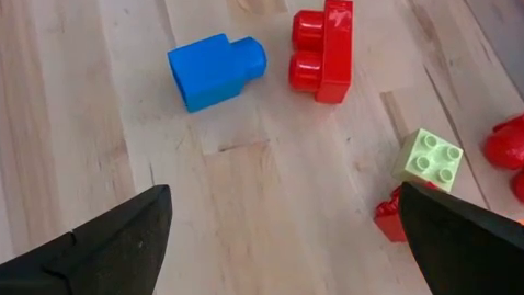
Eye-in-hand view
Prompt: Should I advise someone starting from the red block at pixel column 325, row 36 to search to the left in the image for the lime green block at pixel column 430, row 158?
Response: No

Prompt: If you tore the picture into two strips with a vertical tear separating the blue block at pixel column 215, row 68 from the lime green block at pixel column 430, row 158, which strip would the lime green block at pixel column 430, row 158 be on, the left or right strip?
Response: Right

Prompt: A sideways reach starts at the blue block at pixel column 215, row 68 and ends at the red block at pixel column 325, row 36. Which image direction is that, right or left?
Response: Right

